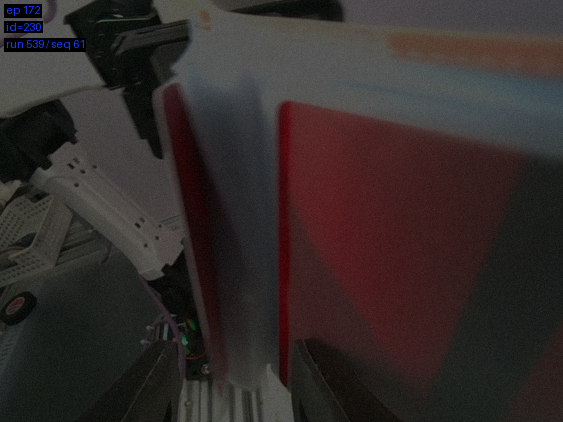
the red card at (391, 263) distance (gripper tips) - 4 cm
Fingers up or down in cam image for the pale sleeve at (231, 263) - Up
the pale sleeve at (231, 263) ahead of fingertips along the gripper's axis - 2 cm
